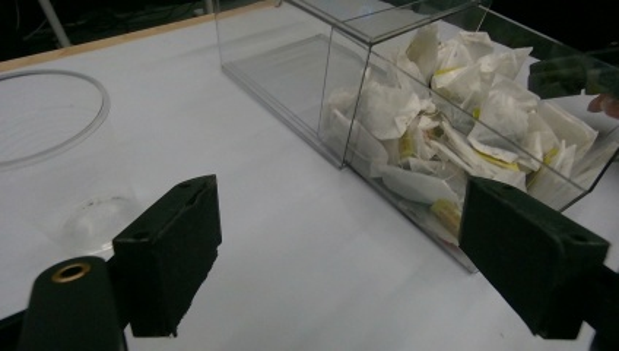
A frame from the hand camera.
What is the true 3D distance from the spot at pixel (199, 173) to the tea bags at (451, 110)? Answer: About 7.7 inches.
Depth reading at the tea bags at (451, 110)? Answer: About 8.7 inches.
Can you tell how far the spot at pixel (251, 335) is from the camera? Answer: About 7.1 inches.
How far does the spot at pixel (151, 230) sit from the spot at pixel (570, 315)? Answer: About 3.5 inches.
